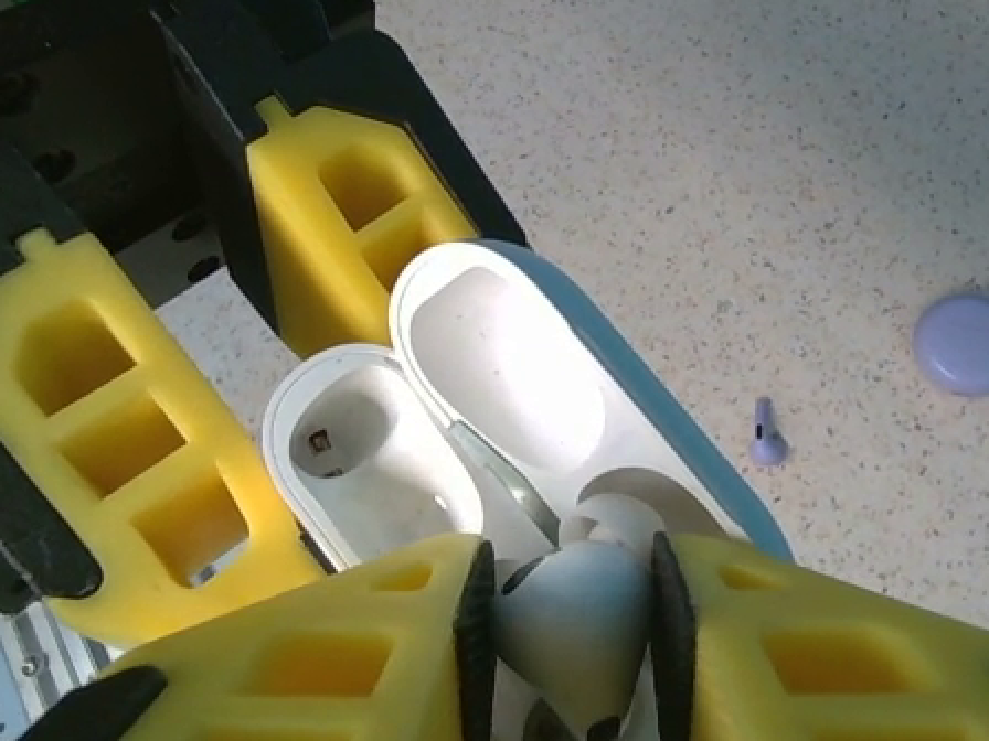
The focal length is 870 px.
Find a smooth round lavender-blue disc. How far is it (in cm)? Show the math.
Pixel: (970, 345)
Endpoints: (970, 294), (970, 395)
Size in pixels = 395 - 294 = 101 px
Physical size ~ 4.9 cm
Depth = focal length * physical size / size in pixels = 870 * 4.9 / 101 = 42.2 cm
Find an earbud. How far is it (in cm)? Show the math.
Pixel: (572, 609)
Endpoints: (549, 703), (593, 542)
Size in pixels = sqrt((593 - 549)**2 + (703 - 542)**2) = 167 px
Physical size ~ 1.5 cm
Depth = focal length * physical size / size in pixels = 870 * 1.5 / 167 = 7.8 cm
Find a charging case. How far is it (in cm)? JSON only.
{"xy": [504, 347], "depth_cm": 9.8}
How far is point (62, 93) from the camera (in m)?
0.107
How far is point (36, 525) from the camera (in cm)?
8.8
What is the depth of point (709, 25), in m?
0.527
